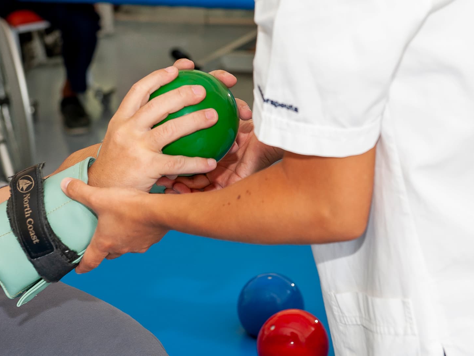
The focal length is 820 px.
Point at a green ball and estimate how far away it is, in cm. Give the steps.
Position in the image: (209, 135)
Edge pixels: (197, 70), (211, 158)
Span in the image = sqrt((211 - 197)**2 + (158 - 70)**2) = 89 px
Real span ~ 12.2 cm
Distance from the camera = focal length * real span / span in the image = 820 * 12.2 / 89 = 112.4 cm
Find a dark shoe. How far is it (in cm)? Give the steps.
Position in the image: (74, 116)
Edge pixels: (67, 97), (81, 133)
Span in the image = sqrt((81 - 67)**2 + (133 - 97)**2) = 39 px
Real span ~ 14.0 cm
Distance from the camera = focal length * real span / span in the image = 820 * 14.0 / 39 = 294.4 cm
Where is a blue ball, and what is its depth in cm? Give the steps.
Position in the image: (266, 299)
Edge pixels: (238, 317), (295, 283)
Span in the image = sqrt((295 - 238)**2 + (317 - 283)**2) = 66 px
Real span ~ 12.3 cm
Distance from the camera = focal length * real span / span in the image = 820 * 12.3 / 66 = 152.8 cm
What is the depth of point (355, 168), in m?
0.911
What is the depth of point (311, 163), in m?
0.917
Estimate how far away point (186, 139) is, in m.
1.100
